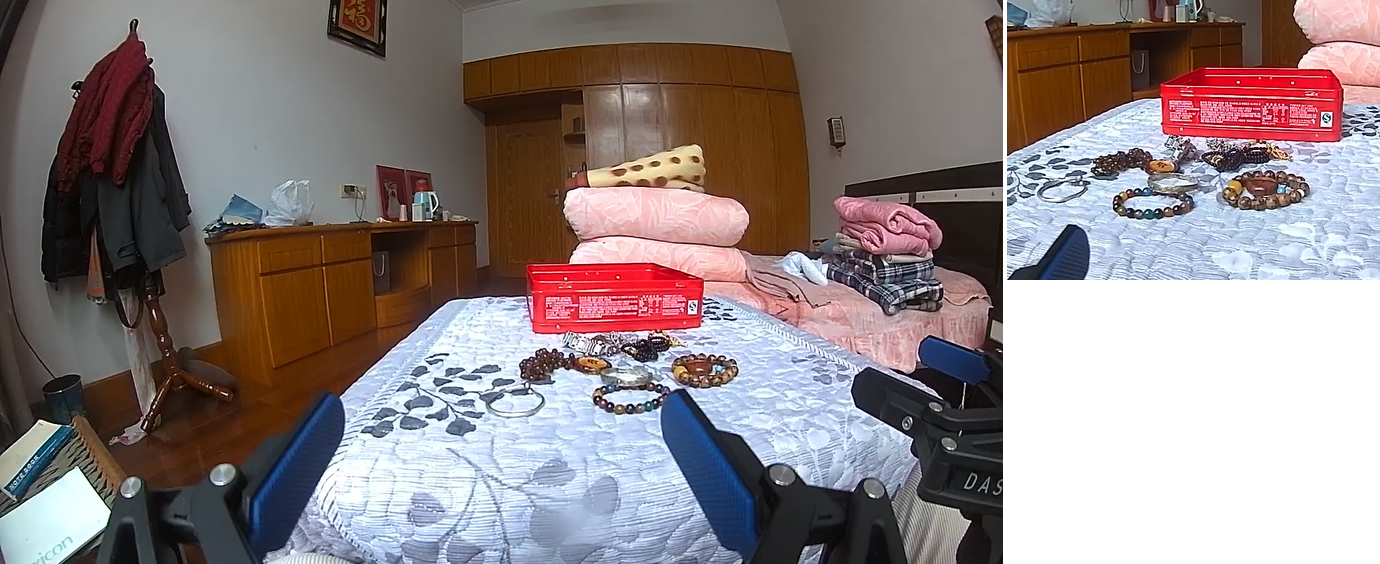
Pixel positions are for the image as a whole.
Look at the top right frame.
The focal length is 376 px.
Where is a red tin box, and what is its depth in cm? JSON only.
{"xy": [1252, 103], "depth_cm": 47.7}
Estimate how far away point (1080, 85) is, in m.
1.839
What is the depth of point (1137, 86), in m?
2.272
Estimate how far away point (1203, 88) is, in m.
0.483
